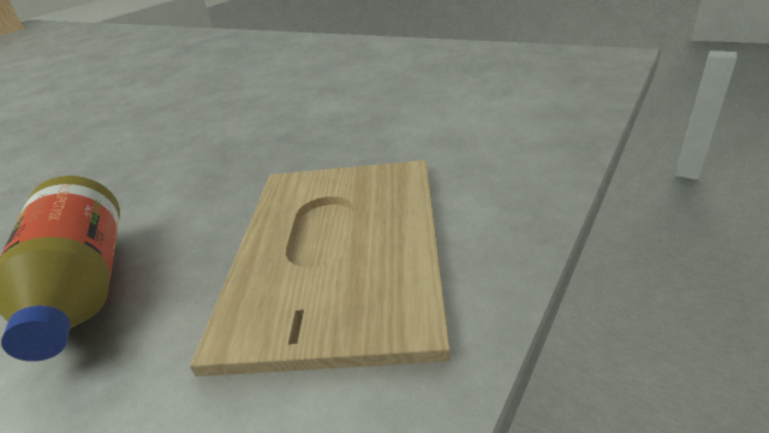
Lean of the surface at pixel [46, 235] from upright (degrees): 74
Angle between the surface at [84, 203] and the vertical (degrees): 45
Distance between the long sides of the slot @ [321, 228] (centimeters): 5
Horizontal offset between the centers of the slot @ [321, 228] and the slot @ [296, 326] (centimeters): 10
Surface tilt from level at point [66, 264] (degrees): 53
